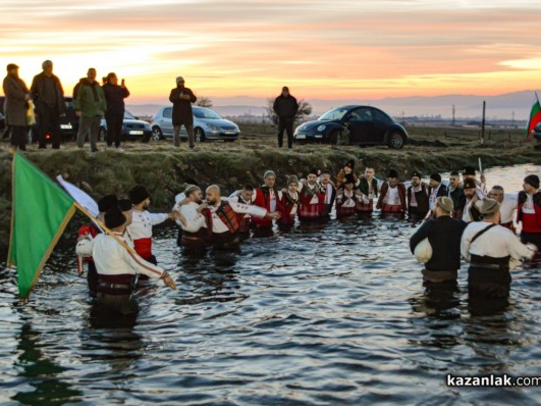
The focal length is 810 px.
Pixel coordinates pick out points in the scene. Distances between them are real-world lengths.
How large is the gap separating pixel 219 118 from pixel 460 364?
1137 inches

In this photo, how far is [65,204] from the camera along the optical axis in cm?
1224

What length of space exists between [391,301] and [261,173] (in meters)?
15.4

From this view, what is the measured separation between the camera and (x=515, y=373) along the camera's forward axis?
33.4 ft

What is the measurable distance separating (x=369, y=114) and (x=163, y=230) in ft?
62.8

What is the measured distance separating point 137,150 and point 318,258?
11.7m

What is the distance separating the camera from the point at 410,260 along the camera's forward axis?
56.5 feet

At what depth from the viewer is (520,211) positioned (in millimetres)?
18852

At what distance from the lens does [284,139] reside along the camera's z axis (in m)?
43.8

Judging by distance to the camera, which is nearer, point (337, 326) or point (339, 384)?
point (339, 384)

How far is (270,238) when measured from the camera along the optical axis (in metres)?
20.0

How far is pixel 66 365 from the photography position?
10485 mm

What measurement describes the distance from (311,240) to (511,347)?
897 cm

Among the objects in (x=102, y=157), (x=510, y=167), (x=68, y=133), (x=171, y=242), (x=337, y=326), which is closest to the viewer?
(x=337, y=326)

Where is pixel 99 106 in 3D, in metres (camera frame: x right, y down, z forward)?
(-5.15, -2.90, 24.32)

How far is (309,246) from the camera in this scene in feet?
62.1

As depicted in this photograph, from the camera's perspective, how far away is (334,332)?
39.4 feet

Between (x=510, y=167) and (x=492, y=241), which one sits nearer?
(x=492, y=241)

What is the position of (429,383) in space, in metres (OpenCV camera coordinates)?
(1.94, 2.19, 9.90)

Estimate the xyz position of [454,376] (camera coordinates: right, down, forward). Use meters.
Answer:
(2.29, 2.15, 10.07)

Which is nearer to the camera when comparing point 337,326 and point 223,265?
point 337,326

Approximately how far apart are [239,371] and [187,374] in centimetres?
66

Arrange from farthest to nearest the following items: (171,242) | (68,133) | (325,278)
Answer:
(68,133) > (171,242) > (325,278)
